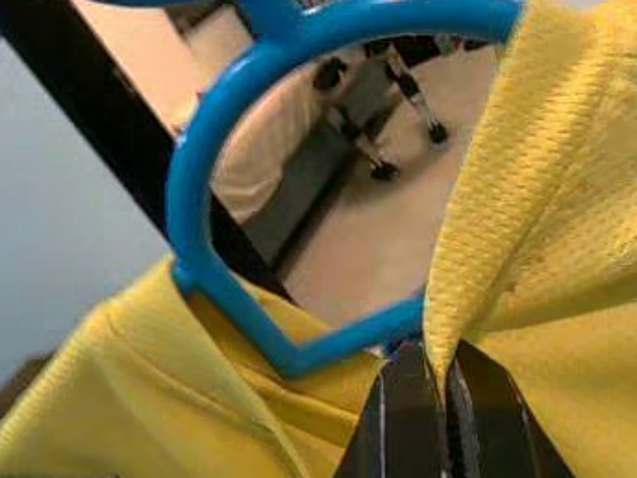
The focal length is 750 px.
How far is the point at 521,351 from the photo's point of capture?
103 millimetres

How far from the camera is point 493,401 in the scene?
8.8 centimetres

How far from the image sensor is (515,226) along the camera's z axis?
103mm

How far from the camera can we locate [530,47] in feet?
0.34

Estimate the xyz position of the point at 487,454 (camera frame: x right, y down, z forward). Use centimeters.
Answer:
(1.8, 2.3, 7.9)

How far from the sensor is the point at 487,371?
0.09 meters

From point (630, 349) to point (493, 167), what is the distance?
3.3cm

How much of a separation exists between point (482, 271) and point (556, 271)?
11 millimetres

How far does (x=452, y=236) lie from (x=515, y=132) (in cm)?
1.7

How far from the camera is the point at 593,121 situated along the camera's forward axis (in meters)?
0.10

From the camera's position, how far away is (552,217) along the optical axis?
0.334 feet

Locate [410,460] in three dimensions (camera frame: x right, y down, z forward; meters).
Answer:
(0.010, 0.023, 0.079)

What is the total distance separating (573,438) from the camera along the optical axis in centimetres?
10.8

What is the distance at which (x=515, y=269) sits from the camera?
0.10m

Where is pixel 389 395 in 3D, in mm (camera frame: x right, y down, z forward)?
(8, 18, 86)

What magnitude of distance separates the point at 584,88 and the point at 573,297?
2.9cm
